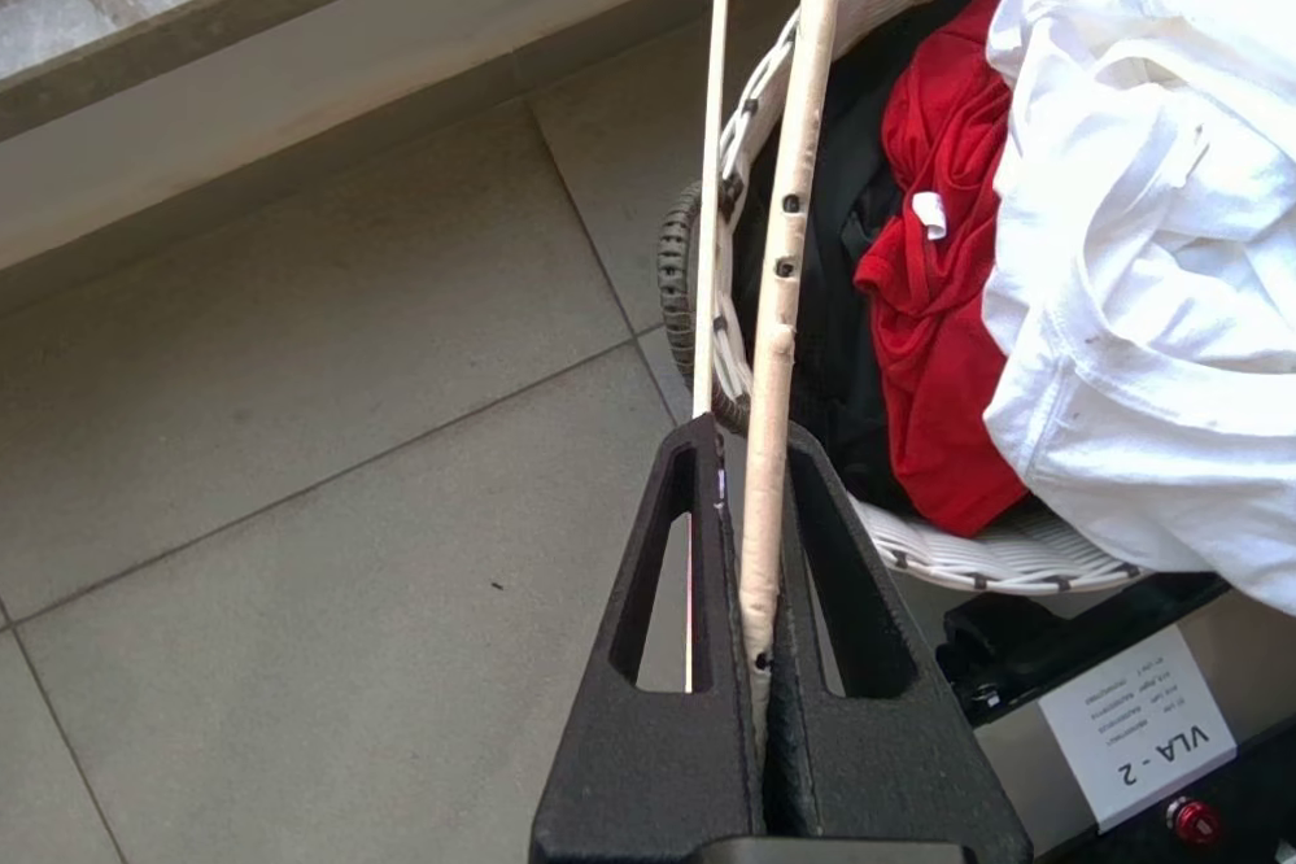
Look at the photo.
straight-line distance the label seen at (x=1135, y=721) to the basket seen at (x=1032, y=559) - 154 millimetres.
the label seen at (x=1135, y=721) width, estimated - 97 millimetres.
